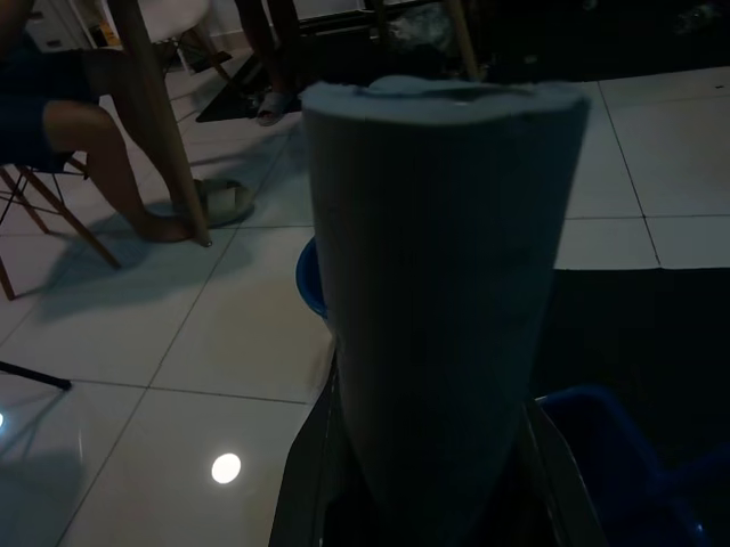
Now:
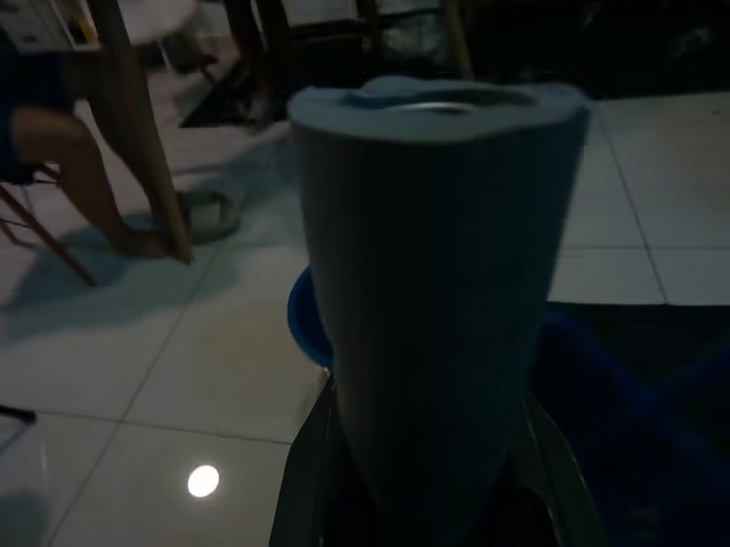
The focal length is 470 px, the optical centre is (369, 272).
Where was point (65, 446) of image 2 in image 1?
[98, 410]
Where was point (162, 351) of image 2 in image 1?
[184, 325]
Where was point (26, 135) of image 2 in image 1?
[57, 125]
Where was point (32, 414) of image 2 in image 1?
[68, 382]
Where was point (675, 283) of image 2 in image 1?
[670, 249]
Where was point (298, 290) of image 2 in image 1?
[306, 256]
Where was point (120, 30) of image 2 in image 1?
[139, 26]
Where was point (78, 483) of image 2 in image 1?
[110, 442]
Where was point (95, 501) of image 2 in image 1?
[126, 458]
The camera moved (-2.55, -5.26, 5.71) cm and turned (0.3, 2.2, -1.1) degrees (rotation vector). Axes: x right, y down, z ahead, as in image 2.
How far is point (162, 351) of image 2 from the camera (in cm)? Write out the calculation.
Match in image 1: (184, 325)
Lens distortion: small
With the camera's turn undone = (184, 325) rotated by (-0.3, -2.2, 1.1) degrees = (162, 325)
Disparity in y = 325 − 351 = -26 px
Pixels from centre = 325 − 272 = 53 px
Depth = (focal length × move down − pixels from centre × move ahead) ÷ disparity = (470 × (-5.26) − 53 × 5.71) ÷ (-26) = (-2472.2 − 302.63) ÷ (-26) = -2774.83 ÷ (-26) = 106.7 cm
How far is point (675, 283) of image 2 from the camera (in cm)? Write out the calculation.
Match in image 1: (670, 249)
Lens distortion: small
With the camera's turn undone = (670, 249) rotated by (-0.3, -2.2, 1.1) degrees = (645, 257)
Disparity in x = 645 − 675 = -30 px
Pixels from centre = 645 − 369 = 276 px
Depth = (focal length × move right − pixels from centre × move ahead) ÷ disparity = (470 × (-2.55) − 276 × 5.71) ÷ (-30) = (-1198.5 − 1575.96) ÷ (-30) = -2774.46 ÷ (-30) = 92.5 cm
